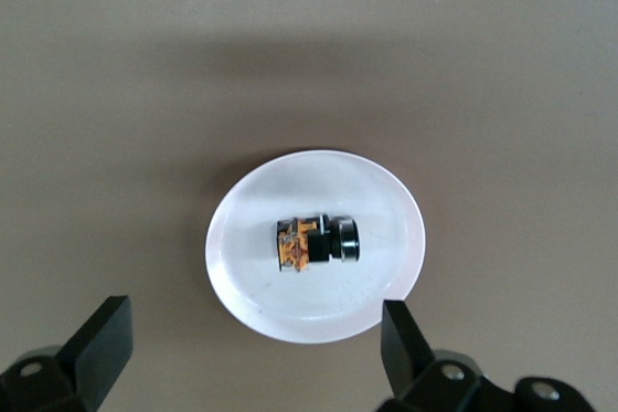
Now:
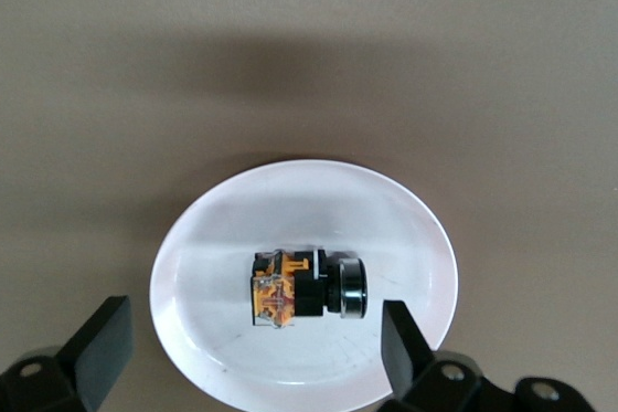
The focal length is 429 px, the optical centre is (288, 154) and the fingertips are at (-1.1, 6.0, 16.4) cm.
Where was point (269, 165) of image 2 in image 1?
[284, 156]
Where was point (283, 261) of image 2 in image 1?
[298, 224]
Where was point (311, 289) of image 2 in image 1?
[319, 241]
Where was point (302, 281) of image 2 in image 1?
[313, 236]
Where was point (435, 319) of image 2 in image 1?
[411, 260]
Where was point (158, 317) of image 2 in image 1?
[211, 272]
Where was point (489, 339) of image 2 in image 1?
[454, 276]
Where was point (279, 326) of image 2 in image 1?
[299, 270]
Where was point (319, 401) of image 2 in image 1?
[331, 330]
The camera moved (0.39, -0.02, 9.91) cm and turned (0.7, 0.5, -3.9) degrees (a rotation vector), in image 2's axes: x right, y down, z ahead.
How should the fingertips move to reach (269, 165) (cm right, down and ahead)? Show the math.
Match in image 1: (284, 156)
Lens distortion: small, but the shift is too small to rely on once the turn is undone
Depth ≈ 22.5 cm
Right of the camera = (x − centre x) × depth / focal length = (269 − 288) × 22.5 / 429 = -1.0 cm
Down from the camera = (y − centre y) × depth / focal length = (165 − 154) × 22.5 / 429 = 0.6 cm
Offset = (right, down, depth) − fingertips = (-1.0, 0.6, 22.5) − (-1.1, 6.0, 16.4) = (0.1, -5.4, 6.1) cm
Would closing now pinch that exact spot? no
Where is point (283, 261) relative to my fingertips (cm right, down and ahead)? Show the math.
Match in image 1: (298, 224)
Lens distortion: small
With the camera's turn undone = (298, 224) rotated by (-0.7, -0.5, 3.9) degrees = (289, 230)
Shift in y = 230 − 261 = -31 px
Pixels from centre = 230 − 154 = 76 px
Depth = (focal length × move down − pixels from centre × move ahead) / shift = (429 × (-0.02) − 76 × 9.91) / (-31) = (-8.58 − 753.16) / (-31) = -761.74 / (-31) = 24.6 cm
Right of the camera = (x − centre x) × depth / focal length = (283 − 288) × 24.6 / 429 = -0.3 cm
Down from the camera = (y − centre y) × depth / focal length = (261 − 154) × 24.6 / 429 = 6.1 cm
Offset = (right, down, depth) − fingertips = (-0.3, 6.1, 24.6) − (-1.1, 6.0, 16.4) = (0.8, 0.1, 8.2) cm
Would closing now pinch that exact spot? no
